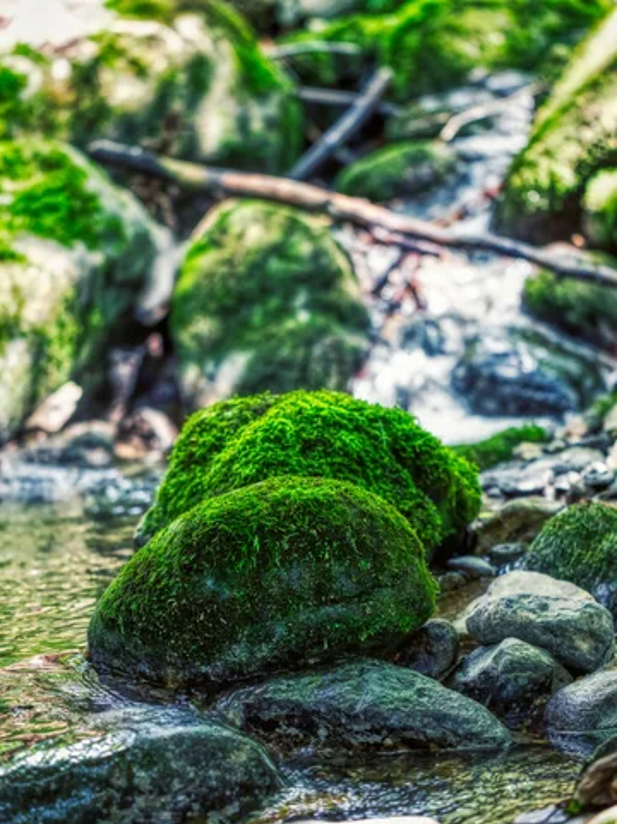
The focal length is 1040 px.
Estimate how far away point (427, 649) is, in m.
4.86
